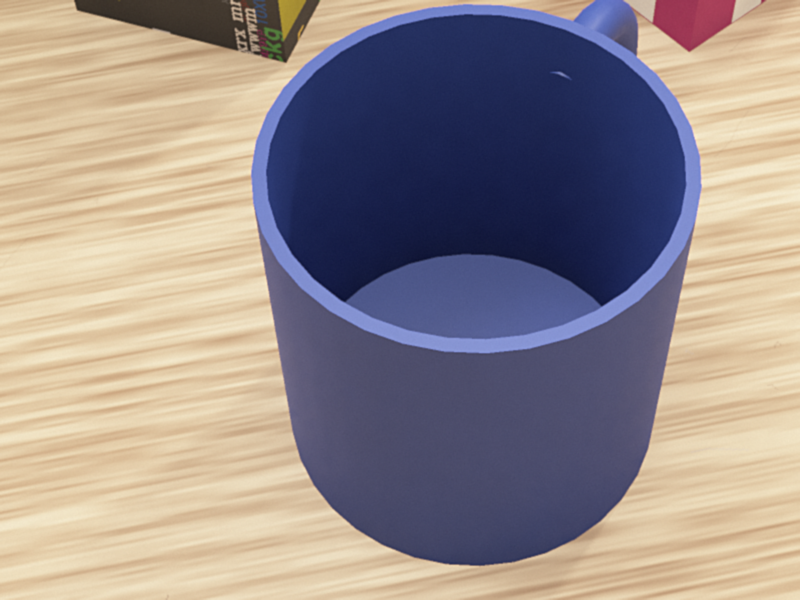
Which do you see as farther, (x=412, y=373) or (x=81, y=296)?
(x=81, y=296)

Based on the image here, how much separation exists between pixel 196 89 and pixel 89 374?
0.321ft

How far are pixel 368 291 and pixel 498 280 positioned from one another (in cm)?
3.3

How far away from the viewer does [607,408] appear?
12.44 inches

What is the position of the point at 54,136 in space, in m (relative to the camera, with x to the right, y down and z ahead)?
(-0.097, -0.046, 0.436)

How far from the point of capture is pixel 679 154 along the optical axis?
312 mm

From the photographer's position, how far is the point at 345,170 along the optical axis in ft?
1.171

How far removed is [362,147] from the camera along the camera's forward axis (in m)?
0.355

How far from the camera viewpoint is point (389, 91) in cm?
34.6

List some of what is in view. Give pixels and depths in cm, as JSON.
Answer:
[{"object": "mug", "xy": [476, 237], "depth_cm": 39.7}]

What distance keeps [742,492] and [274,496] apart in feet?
0.363

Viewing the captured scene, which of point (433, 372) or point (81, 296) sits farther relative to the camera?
point (81, 296)

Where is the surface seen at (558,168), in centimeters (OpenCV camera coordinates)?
(3.7, -3.1, 36.5)

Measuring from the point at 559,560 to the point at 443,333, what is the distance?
6.6cm

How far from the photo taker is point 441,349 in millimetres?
283

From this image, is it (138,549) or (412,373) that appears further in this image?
(138,549)

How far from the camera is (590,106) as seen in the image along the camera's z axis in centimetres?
34.2

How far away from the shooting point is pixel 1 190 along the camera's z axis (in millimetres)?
425
